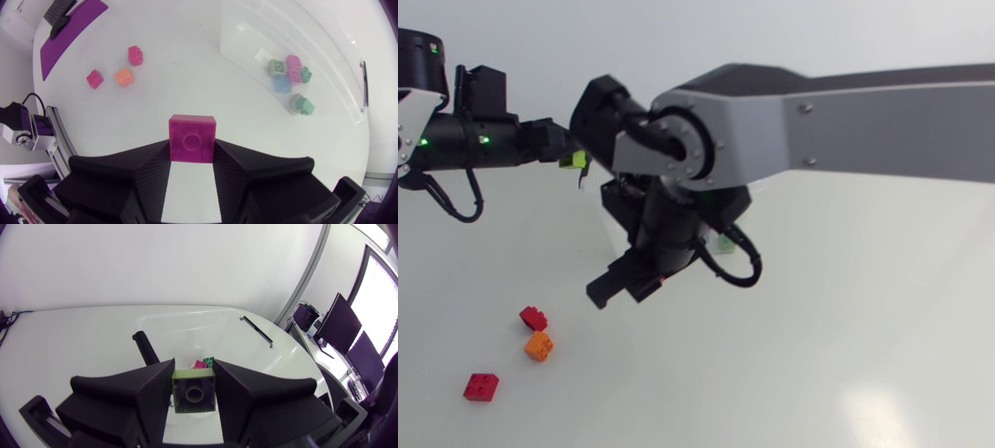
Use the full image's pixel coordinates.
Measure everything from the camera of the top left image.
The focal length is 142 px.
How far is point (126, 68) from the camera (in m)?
0.242
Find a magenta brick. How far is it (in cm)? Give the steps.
Position in the image: (192, 138)
Edges: (169, 137), (214, 140)
Apparent size = sqrt((214 - 169)^2 + (140 - 137)^2) = 45 px
True size ≈ 3.1 cm
Distance from the camera = focal length * true size / apparent size = 142 * 3.1 / 45 = 9.8 cm
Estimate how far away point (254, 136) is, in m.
0.251
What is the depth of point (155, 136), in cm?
25.0
